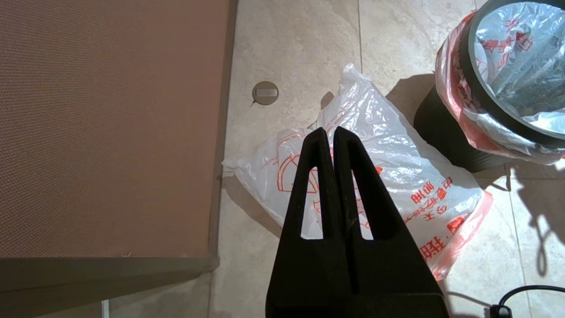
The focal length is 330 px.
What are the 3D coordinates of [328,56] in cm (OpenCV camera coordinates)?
(10.7, -24.2, 78.2)

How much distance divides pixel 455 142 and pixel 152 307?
0.61 metres

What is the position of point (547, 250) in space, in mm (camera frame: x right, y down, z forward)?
(533, 185, 649)

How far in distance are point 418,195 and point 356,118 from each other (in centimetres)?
17.5

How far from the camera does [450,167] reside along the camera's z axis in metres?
0.60

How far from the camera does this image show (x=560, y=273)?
63.7cm

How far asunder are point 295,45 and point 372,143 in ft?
1.10

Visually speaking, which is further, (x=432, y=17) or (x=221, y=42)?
(x=432, y=17)

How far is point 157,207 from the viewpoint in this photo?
1.276 ft

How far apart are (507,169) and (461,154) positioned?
0.705 ft

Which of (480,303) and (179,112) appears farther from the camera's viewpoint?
(480,303)

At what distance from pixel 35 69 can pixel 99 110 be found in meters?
0.07

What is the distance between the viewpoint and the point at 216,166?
0.64 metres

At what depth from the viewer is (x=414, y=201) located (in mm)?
581

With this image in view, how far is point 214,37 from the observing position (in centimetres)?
61.8

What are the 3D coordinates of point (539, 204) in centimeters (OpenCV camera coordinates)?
(53.9, 9.5, 67.6)

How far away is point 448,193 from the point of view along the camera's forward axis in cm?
59.9

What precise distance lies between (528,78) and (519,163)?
8.92 inches

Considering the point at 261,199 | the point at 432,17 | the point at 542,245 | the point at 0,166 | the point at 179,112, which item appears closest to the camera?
the point at 0,166

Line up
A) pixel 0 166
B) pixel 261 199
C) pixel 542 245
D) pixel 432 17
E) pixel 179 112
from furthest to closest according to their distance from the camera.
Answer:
pixel 432 17, pixel 542 245, pixel 261 199, pixel 179 112, pixel 0 166

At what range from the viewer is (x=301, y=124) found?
2.383 ft

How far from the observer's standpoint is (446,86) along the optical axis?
0.48 meters

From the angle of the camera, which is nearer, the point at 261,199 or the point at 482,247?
the point at 261,199
